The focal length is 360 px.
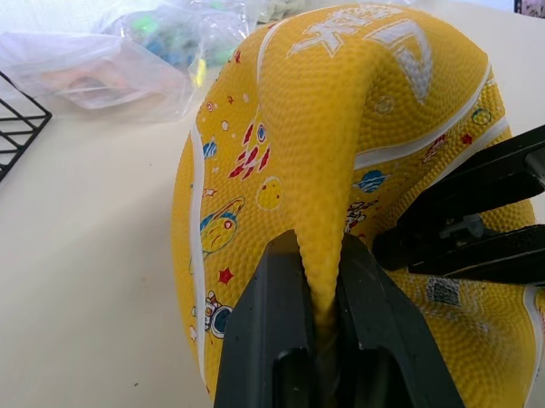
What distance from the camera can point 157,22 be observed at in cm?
41.8

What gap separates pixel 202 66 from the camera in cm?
40.1

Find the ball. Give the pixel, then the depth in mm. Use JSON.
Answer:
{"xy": [347, 140], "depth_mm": 68}

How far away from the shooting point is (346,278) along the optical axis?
0.221ft

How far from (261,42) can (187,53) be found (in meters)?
0.347

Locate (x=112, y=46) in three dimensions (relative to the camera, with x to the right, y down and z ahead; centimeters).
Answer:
(-14.1, -13.9, 31.1)

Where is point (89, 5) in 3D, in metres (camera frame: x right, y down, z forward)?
(-0.276, -0.299, 0.529)

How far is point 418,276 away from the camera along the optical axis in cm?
13.4

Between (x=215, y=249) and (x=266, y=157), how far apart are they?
1.38 inches

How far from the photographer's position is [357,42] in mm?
74

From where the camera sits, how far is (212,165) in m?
0.143

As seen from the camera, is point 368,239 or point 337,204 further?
point 368,239

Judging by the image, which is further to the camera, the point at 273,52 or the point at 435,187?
the point at 435,187

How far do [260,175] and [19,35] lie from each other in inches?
12.25

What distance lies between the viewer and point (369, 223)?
0.127m

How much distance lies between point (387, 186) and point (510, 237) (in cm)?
4.9

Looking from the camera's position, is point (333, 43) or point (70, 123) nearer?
point (333, 43)

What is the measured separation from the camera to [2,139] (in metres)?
0.345
